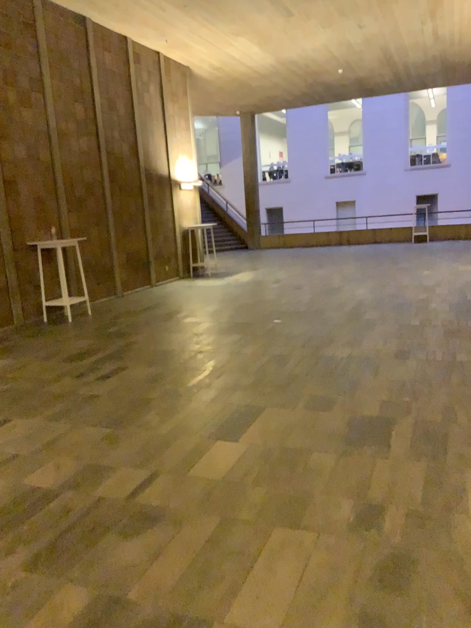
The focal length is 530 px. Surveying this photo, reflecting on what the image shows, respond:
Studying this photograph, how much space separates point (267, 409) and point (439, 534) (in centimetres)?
164

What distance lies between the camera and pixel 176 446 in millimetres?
3242

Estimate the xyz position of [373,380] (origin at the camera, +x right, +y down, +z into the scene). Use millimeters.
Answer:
(1097, 579, 4160)

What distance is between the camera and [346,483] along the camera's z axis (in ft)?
8.82

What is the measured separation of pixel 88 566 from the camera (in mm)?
2176

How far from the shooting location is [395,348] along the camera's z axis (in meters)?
4.89

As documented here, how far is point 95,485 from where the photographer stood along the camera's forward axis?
9.31 ft

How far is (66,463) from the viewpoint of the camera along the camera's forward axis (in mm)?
3131

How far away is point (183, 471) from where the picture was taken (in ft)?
9.61

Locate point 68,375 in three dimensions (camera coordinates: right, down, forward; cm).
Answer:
(-155, 64, 490)

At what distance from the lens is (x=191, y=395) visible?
4133 mm

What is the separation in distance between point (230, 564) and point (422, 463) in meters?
1.26

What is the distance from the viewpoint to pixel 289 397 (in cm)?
393

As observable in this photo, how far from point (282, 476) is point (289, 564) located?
70 centimetres

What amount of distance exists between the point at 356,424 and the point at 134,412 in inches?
62.5

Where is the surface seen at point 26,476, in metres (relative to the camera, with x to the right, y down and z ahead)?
(-1.19, 0.97, 3.02)

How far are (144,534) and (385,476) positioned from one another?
49.3 inches
